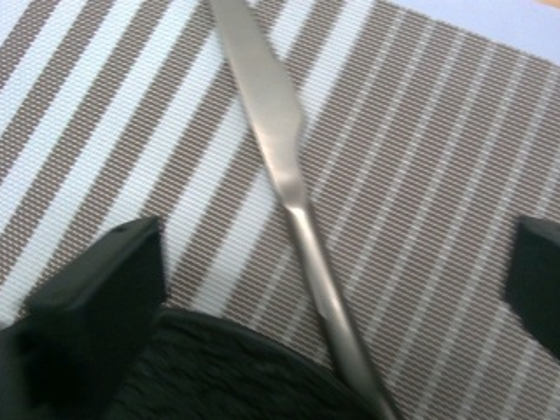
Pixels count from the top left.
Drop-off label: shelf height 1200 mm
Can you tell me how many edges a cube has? A cube has 12 edges.
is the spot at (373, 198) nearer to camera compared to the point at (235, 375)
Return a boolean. False
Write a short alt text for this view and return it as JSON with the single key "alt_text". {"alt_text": "A metal knife on a striped woven mat, seen between dark gripper fingers"}
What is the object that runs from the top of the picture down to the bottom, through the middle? It is a metal table knife.
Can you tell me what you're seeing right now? I see a silver table knife lying on a brown-and-white striped woven mat, with a dark textured object at the bottom and dark gripper fingers at the left and right edges.
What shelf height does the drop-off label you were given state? The label states a shelf height of 1200 mm.
